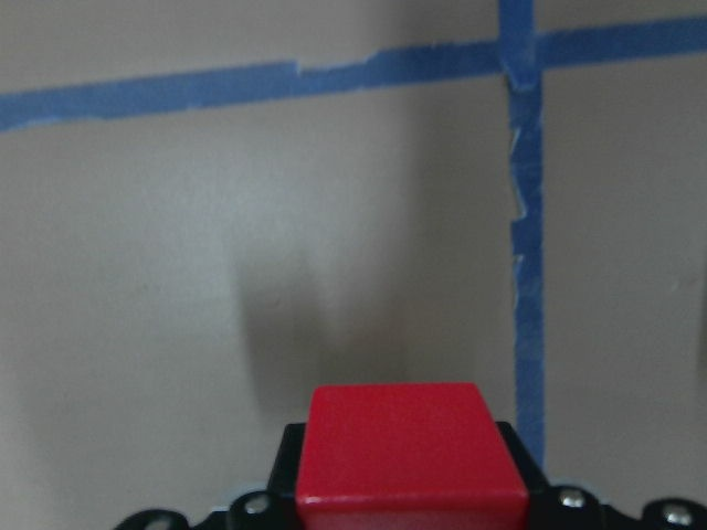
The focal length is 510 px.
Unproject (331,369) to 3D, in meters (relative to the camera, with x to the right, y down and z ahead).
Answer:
(-0.008, 0.034, 0.168)

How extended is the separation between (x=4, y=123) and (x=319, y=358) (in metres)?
0.116

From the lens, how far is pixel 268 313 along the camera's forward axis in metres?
0.163

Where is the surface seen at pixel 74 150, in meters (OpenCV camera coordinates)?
(-0.082, -0.034, 0.148)

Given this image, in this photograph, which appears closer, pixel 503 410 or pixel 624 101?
pixel 624 101

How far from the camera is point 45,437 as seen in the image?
17.1 centimetres

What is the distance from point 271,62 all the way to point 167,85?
1.19 inches

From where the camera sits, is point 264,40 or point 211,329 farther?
point 211,329

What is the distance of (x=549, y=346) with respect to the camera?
168 millimetres

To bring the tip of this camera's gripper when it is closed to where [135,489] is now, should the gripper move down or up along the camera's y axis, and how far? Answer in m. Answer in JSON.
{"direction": "down", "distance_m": 0.019}

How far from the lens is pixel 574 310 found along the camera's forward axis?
6.52 inches

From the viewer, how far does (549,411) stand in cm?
17.4

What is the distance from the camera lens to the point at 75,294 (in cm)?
15.9

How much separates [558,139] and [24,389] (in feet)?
0.609

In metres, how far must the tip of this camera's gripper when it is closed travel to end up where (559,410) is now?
0.059

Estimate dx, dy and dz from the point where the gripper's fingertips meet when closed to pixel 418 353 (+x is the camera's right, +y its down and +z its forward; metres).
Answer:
(0.008, -0.029, 0.007)

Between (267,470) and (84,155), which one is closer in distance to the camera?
(84,155)

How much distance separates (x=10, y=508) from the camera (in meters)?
0.177

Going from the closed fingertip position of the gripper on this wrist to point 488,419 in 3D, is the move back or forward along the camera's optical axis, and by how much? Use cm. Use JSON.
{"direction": "back", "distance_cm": 3.3}

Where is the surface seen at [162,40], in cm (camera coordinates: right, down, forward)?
(-5.4, -6.3, 14.2)

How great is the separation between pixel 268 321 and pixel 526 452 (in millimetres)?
84

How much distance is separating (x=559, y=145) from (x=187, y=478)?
6.41 inches

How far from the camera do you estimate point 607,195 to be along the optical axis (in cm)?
15.7

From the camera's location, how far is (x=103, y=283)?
15.8 centimetres

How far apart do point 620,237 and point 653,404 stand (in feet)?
0.200
